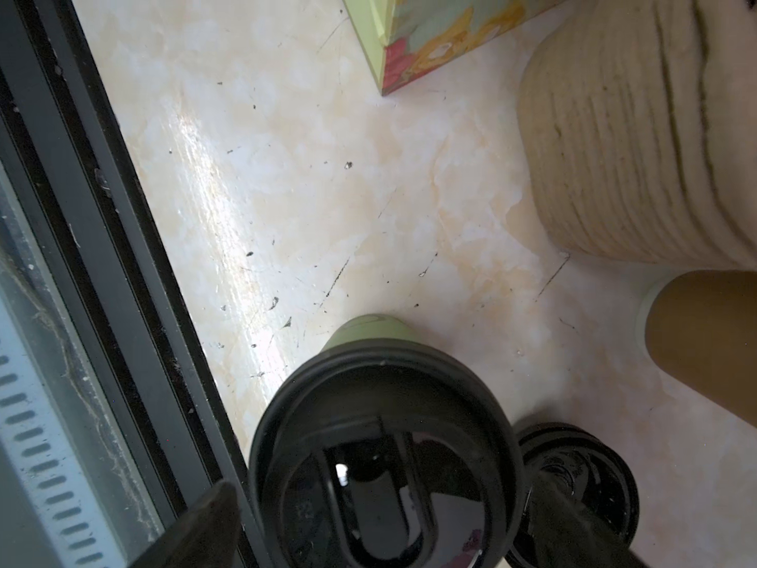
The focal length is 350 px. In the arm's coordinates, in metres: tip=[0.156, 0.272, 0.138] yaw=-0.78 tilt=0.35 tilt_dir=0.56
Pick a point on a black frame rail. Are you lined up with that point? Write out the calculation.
Black frame rail: pixel (115, 270)
Where the gripper would land: (386, 492)
Offset right in the picture ≈ -0.152 m
Offset up in the picture ≈ 0.052 m
Picture right, in the arm's axes = (cos(yaw), sin(yaw)) = (cos(-0.78), sin(-0.78)) = (0.711, -0.703)
Picture up, in the arm's axes = (-sin(yaw), cos(yaw)) = (0.703, 0.711)
Move = offset right × picture right + offset up × picture up = -0.152 × (0.711, -0.703) + 0.052 × (0.703, 0.711) = (-0.072, 0.144) m
Target = tip + move = (0.156, 0.272) + (-0.072, 0.144) = (0.084, 0.416) m
Distance to move = √((-0.072)² + 0.144²) = 0.161 m
Lined up (within 0.02 m)? 0.161 ≥ 0.02, so no
